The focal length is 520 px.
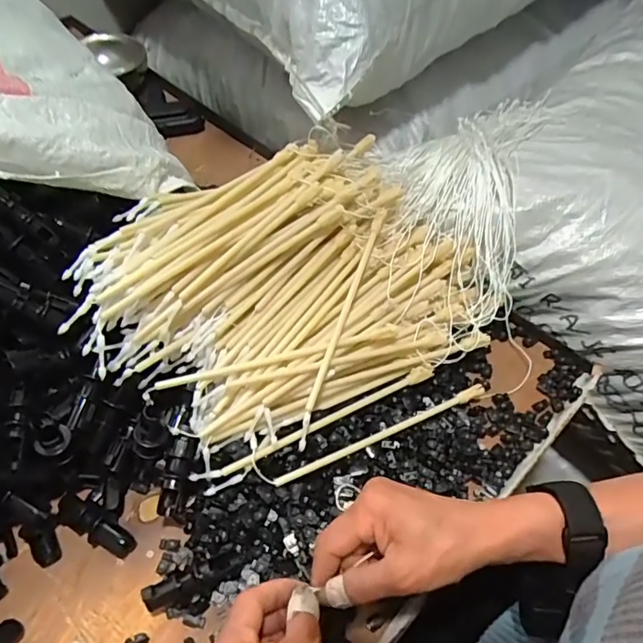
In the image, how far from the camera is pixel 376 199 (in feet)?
1.551

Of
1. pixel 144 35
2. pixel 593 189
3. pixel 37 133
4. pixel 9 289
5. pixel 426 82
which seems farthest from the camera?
pixel 144 35

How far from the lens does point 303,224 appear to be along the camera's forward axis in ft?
1.453

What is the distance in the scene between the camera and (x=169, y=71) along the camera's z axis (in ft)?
2.534

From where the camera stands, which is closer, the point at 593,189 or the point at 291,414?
the point at 291,414

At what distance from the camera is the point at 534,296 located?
53.6 cm

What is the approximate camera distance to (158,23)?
0.796 metres

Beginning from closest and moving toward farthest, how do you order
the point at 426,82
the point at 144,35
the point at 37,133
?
the point at 37,133 < the point at 426,82 < the point at 144,35

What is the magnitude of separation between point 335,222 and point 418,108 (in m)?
0.336

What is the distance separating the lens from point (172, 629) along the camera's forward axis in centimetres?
35.7

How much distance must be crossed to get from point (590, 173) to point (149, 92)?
563mm

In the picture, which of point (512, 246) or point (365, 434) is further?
point (512, 246)

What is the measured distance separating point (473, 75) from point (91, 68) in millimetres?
507

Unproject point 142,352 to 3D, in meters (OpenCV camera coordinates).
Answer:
(-0.138, 0.024, 0.398)

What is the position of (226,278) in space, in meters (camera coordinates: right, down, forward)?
(-0.077, -0.035, 0.421)

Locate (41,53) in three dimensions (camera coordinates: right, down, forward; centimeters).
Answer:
(-27.1, -25.9, 50.3)

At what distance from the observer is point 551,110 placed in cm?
62.4

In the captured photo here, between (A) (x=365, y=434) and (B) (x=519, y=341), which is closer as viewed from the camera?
(A) (x=365, y=434)

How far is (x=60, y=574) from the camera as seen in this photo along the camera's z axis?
379mm

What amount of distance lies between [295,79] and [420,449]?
350 millimetres

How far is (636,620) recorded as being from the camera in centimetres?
21.8

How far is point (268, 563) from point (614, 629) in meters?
0.230

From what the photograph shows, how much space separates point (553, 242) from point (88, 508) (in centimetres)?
47.7
